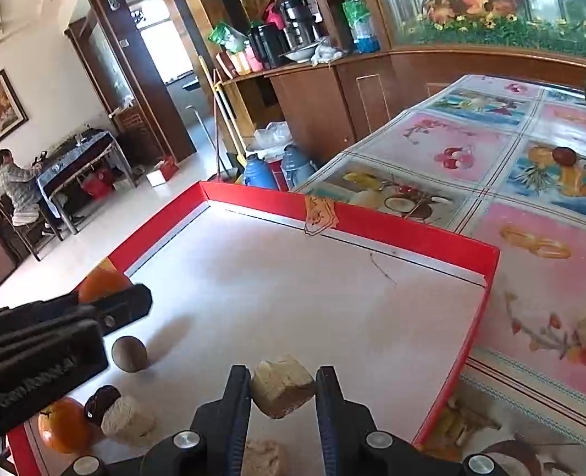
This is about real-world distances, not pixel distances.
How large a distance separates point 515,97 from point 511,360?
44.8cm

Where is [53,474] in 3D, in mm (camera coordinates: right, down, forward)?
(-152, 141, 132)

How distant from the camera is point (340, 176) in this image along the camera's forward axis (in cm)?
30.8

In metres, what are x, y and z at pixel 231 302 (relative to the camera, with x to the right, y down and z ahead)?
(-0.039, 0.041, 0.212)

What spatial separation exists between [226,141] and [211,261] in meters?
2.13

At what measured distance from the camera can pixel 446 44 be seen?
1052 mm

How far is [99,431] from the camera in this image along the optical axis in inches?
5.97

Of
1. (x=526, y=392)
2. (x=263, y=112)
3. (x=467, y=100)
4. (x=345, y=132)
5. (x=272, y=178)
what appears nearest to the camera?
(x=526, y=392)

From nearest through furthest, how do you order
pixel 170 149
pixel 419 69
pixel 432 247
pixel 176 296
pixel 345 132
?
pixel 432 247 < pixel 176 296 < pixel 419 69 < pixel 345 132 < pixel 170 149

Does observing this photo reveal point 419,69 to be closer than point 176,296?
No

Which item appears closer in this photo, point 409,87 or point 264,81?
point 409,87

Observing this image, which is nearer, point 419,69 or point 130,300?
point 130,300

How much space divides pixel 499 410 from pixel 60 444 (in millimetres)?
227

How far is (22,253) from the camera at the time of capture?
305.4cm

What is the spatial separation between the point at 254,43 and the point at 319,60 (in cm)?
40.8

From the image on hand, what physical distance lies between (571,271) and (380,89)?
1.35m

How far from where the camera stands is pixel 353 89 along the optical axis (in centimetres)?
134.2

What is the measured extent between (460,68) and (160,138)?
10.374ft

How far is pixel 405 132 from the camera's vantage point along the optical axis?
35.7 centimetres

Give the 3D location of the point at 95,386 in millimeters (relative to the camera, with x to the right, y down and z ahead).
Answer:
(-132, 94, 181)

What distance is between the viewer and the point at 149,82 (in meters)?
3.08

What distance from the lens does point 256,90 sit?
196.8 centimetres

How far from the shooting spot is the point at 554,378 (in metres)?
0.12
